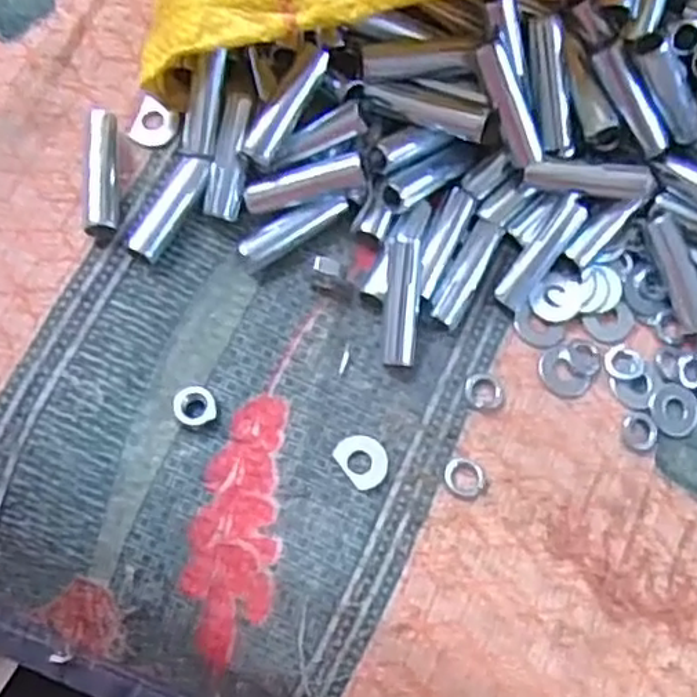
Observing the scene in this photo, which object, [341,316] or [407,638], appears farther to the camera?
[341,316]

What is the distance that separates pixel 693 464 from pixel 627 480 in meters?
0.026

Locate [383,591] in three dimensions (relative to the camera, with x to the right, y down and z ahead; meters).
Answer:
(0.011, 0.077, 0.258)

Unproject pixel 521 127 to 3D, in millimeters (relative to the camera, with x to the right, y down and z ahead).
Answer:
(58, -74, 277)

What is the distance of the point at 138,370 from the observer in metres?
0.271

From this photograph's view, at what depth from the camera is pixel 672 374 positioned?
29.0cm

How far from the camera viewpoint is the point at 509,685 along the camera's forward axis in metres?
0.253

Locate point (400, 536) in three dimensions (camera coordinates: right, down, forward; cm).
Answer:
(1.7, 6.1, 26.4)

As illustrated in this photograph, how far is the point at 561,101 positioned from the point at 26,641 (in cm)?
26.9

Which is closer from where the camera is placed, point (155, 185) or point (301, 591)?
point (301, 591)

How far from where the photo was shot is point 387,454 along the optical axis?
0.892 ft

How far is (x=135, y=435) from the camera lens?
265 mm

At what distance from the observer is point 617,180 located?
11.12 inches

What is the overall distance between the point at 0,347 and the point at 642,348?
8.68 inches

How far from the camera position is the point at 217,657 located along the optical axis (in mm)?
269

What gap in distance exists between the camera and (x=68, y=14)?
29.8 cm

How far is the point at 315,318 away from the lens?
0.284 meters

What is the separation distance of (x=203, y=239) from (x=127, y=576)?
11.5cm

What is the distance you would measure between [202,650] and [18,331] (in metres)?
0.121

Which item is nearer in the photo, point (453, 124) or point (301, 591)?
point (301, 591)

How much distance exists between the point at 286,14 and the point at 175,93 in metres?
0.061
